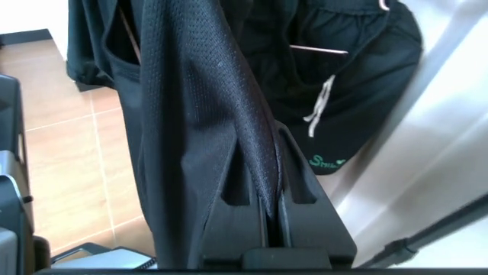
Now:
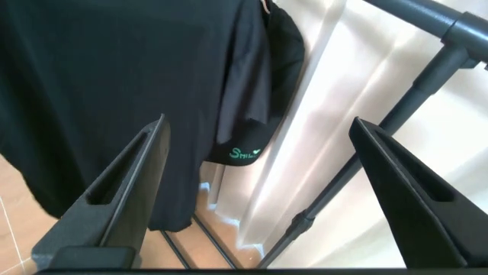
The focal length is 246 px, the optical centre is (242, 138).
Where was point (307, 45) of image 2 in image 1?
[425, 45]
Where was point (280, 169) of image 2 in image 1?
[364, 186]
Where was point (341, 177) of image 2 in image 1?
[471, 211]
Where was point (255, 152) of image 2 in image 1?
[338, 162]
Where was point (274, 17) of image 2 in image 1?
[392, 12]
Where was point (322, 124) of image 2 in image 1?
[430, 141]
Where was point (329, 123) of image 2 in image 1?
[441, 140]
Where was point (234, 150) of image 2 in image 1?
[315, 157]
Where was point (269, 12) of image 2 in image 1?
[387, 8]
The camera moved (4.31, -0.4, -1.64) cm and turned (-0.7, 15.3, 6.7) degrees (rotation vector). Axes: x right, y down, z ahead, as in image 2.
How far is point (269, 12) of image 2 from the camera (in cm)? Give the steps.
Same point in image 1: (387, 8)
Lens distortion: small
Without the rotation = (387, 8) rotated by (0.7, -15.3, -6.7) degrees = (296, 7)
Parallax in x = 296 - 269 = 27 px
Pixels from centre = 296 - 242 = 54 px
Depth = (focal length * move right - pixels from centre * move ahead) / parallax = (246 * 4.31 - 54 * (-1.64)) / 27 = (1060.26 - (-88.56)) / 27 = 1148.82 / 27 = 42.5 cm
